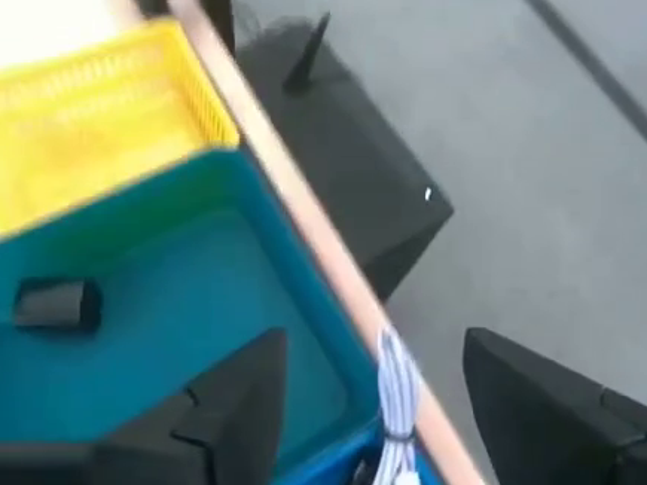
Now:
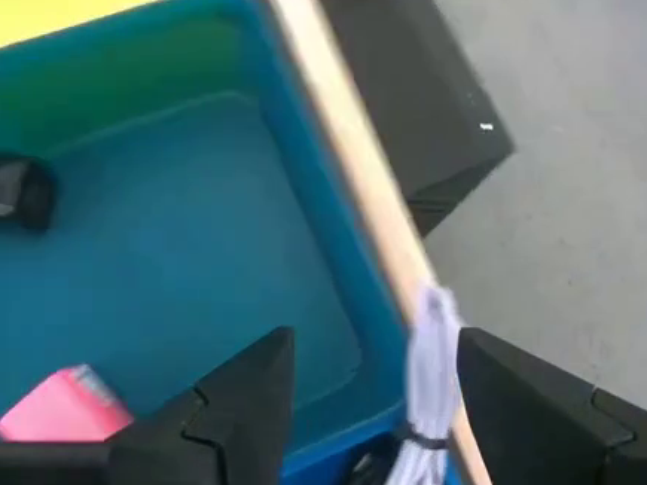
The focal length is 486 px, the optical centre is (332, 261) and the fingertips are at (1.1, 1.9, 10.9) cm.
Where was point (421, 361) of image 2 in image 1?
[385, 380]
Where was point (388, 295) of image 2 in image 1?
[360, 344]
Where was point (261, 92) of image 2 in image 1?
[247, 207]
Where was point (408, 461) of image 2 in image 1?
[388, 456]
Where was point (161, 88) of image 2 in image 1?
[172, 214]
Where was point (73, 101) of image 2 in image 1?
[111, 233]
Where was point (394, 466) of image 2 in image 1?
[380, 462]
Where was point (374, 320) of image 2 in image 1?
[350, 360]
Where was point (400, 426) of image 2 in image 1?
[381, 431]
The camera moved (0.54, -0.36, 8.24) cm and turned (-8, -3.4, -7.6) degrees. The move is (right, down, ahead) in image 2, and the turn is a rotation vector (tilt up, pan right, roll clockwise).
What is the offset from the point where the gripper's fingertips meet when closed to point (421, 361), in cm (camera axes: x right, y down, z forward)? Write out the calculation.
Same point in image 1: (385, 380)
Lens distortion: small
Corrected for the turn = (385, 380) rotated by (8, 3.4, 7.6) degrees = (401, 318)
Shift in y = 318 − 361 = -43 px
Pixels from centre = 318 − 261 = 57 px
Depth = (focal length × move down − pixels from centre × move ahead) / shift = (486 × (-0.36) − 57 × 8.24) / (-43) = (-174.96 − 469.68) / (-43) = -644.64 / (-43) = 15.0 cm
Right of the camera = (x − centre x) × depth / focal length = (421 − 332) × 15.0 / 486 = 2.7 cm
Down from the camera = (y − centre y) × depth / focal length = (361 − 261) × 15.0 / 486 = 3.1 cm
From the fingertips = (right, down, depth) − fingertips = (2.7, 3.1, 15.0) − (1.1, 1.9, 10.9) = (1.6, 1.2, 4.1) cm
Would closing now pinch that exact spot? no
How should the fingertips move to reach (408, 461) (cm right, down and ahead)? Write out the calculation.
Same point in image 1: (388, 456)
Lens distortion: small
Corrected for the turn = (388, 456) rotated by (8, 3.4, 7.6) degrees = (393, 389)
Shift in y = 389 − 461 = -72 px
Pixels from centre = 389 − 261 = 128 px
Depth = (focal length × move down − pixels from centre × move ahead) / shift = (486 × (-0.36) − 128 × 8.24) / (-72) = (-174.96 − 1054.72) / (-72) = -1229.68 / (-72) = 17.1 cm
Right of the camera = (x − centre x) × depth / focal length = (408 − 332) × 17.1 / 486 = 2.7 cm
Down from the camera = (y − centre y) × depth / focal length = (461 − 261) × 17.1 / 486 = 7.0 cm
From the fingertips = (right, down, depth) − fingertips = (2.7, 7.0, 17.1) − (1.1, 1.9, 10.9) = (1.6, 5.1, 6.2) cm
Would closing now pinch that exact spot? no
